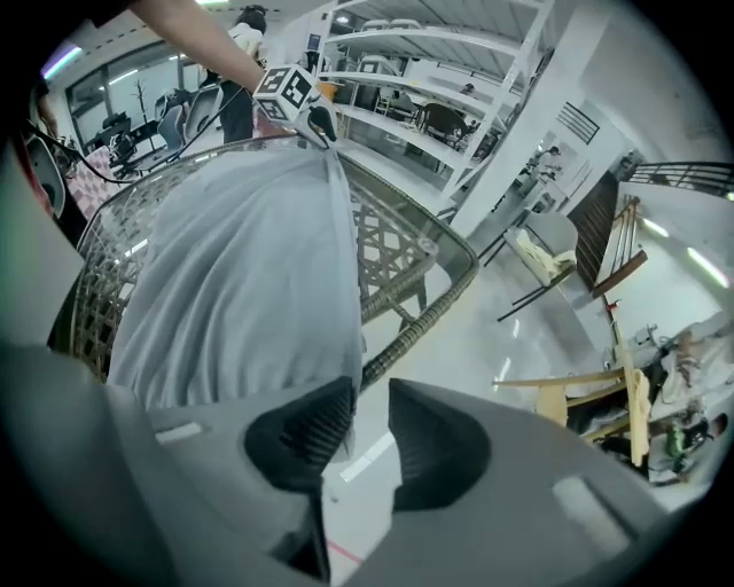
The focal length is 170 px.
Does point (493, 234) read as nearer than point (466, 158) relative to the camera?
No

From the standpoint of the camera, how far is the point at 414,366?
33.07 inches

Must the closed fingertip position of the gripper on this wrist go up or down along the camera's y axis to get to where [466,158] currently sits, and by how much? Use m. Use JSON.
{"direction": "up", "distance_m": 0.907}

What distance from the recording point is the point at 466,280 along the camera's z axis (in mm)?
218

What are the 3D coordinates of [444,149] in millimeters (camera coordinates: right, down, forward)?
(641, -1188, 1129)

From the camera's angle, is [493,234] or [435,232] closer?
[435,232]

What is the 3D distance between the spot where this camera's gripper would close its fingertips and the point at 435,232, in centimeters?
24.2

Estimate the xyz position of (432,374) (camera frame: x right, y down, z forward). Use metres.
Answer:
(0.347, 0.443, 0.834)

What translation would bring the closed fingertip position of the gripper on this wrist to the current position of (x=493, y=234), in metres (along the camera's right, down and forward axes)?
(1.499, -0.729, 1.616)

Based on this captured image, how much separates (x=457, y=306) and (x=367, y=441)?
96.0 cm

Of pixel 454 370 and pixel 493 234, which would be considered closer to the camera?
pixel 454 370

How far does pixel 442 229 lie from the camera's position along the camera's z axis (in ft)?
0.85

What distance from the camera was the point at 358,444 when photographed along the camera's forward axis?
1.993 feet

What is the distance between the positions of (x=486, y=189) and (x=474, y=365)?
142.8 centimetres

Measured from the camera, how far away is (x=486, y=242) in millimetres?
1605

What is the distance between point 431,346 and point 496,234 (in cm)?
174.8

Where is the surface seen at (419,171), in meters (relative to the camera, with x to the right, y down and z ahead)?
(0.595, -1.390, 1.715)

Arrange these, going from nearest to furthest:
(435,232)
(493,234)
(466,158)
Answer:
1. (435,232)
2. (466,158)
3. (493,234)

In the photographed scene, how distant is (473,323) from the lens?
105.3 centimetres

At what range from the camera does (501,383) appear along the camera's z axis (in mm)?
781

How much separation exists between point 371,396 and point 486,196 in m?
1.77

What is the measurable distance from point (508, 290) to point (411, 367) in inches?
48.30

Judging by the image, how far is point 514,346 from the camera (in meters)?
1.02

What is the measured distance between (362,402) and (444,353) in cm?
52.2

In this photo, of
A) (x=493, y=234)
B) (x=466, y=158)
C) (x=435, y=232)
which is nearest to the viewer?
(x=435, y=232)

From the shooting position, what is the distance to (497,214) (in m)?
2.02
